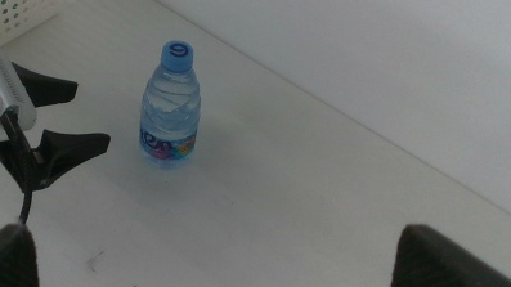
(1) For the slowest grab of the bottle at (171, 102), should the gripper parked at the right or left edge of the picture be used?
Solution: right
(2) To centre the bottle at (171, 102), which direction would be productive to pan, left or right?
Solution: left
